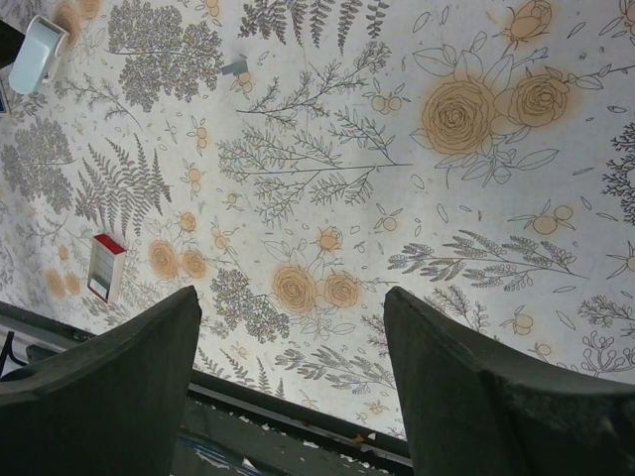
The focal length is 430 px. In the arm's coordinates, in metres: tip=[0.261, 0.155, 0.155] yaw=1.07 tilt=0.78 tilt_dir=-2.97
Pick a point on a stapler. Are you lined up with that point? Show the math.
Stapler: at (39, 53)
Spot straight below the gripper: (419, 212)
Offset right in the picture: about -0.360 m
Offset up in the picture: about 0.119 m
Picture right, in the arm's axes = (cos(yaw), sin(yaw)) = (cos(1.07), sin(1.07)) = (0.480, 0.877)
Picture up, in the arm's axes = (-sin(yaw), cos(yaw)) = (-0.877, 0.480)
Move = offset right * picture right + offset up * picture up = -0.360 * (0.480, 0.877) + 0.119 * (-0.877, 0.480) = (-0.277, -0.259) m
Target = tip + move = (0.261, 0.155) + (-0.277, -0.259) = (-0.016, -0.104) m
Length of the move = sqrt((-0.277)^2 + (-0.259)^2) = 0.379 m
Lined up (within 0.02 m)? 0.379 >= 0.02, so no
